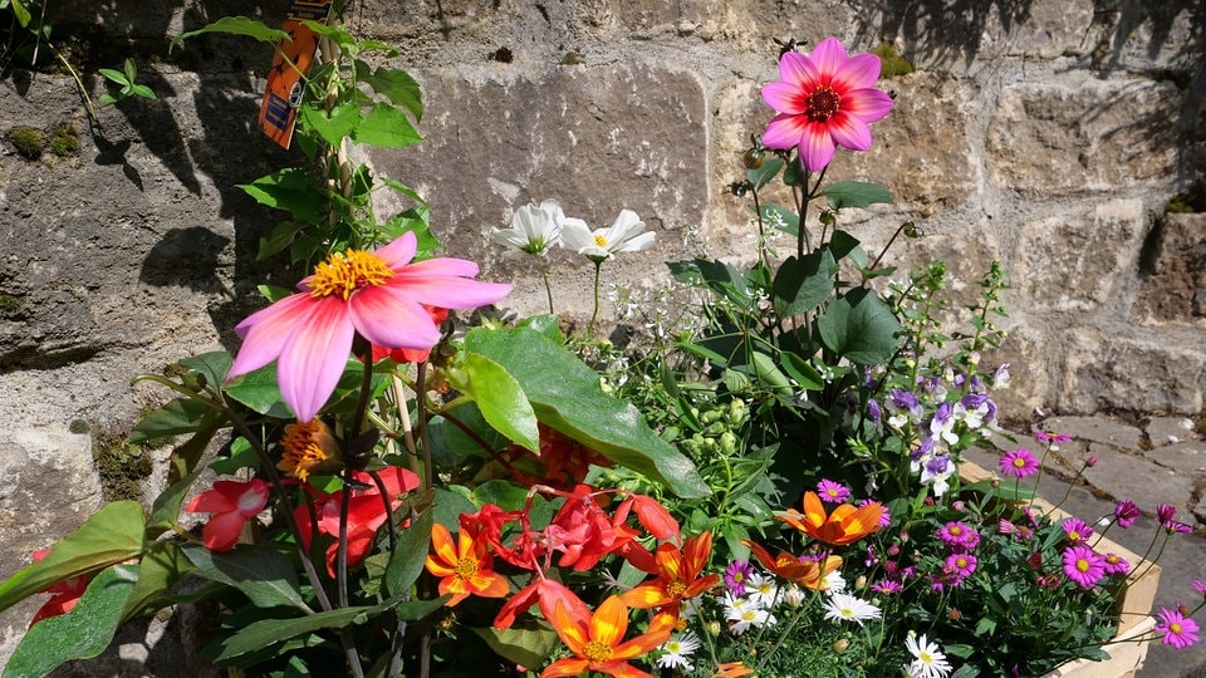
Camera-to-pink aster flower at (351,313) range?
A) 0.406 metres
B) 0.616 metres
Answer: A
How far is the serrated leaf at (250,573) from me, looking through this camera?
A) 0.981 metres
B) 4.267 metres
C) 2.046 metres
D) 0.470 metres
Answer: D
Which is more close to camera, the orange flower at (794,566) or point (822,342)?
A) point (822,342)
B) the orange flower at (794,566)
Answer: B
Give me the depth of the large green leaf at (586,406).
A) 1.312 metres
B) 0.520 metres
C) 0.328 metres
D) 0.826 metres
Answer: B
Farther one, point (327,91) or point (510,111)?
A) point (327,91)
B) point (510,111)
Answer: B
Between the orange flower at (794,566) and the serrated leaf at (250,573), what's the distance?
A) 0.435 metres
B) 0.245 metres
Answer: B
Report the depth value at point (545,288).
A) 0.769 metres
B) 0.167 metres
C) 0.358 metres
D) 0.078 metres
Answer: A
